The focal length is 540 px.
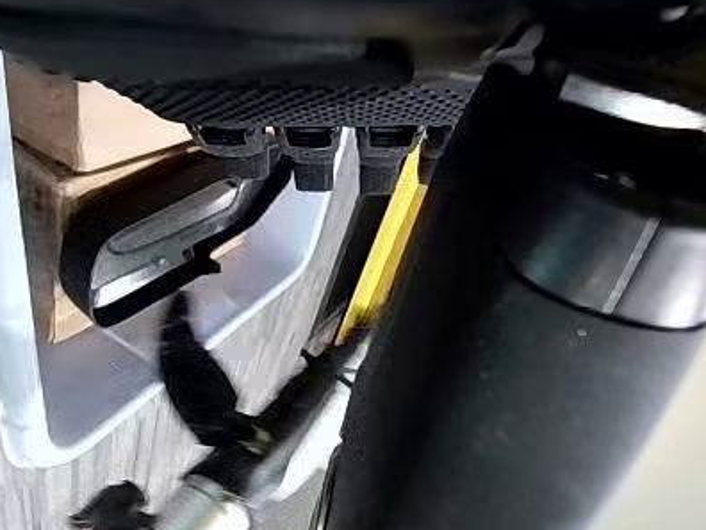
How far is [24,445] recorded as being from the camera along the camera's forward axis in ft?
1.349

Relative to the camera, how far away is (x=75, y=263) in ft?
1.474

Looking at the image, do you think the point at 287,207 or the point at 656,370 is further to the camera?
the point at 287,207

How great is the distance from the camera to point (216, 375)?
0.358 metres

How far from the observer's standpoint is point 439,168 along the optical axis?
68 mm

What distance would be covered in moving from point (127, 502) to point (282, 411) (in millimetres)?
99

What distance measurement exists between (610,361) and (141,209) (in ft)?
1.530

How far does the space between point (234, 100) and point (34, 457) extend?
434 millimetres

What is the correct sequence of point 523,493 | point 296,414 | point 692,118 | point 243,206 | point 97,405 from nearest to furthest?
point 692,118 → point 523,493 → point 296,414 → point 97,405 → point 243,206

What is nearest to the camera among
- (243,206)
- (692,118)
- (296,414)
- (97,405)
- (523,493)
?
(692,118)

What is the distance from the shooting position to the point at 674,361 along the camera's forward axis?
0.203ft

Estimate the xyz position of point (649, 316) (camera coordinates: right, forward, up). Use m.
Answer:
(0.031, 0.057, -0.005)

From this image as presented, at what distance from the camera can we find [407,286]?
0.236ft

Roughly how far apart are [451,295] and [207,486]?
311 millimetres

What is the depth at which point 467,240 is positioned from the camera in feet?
0.202

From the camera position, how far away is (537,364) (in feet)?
0.204

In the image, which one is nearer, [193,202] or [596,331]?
[596,331]

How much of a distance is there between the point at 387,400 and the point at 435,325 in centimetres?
1.5

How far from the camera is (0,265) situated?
31.9 centimetres

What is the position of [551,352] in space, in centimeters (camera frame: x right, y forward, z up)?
(2.2, 6.1, -1.0)

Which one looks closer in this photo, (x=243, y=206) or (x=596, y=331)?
(x=596, y=331)

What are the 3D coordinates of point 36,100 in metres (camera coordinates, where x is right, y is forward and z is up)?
(-0.227, 0.384, 0.118)

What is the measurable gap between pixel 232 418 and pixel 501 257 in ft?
1.038
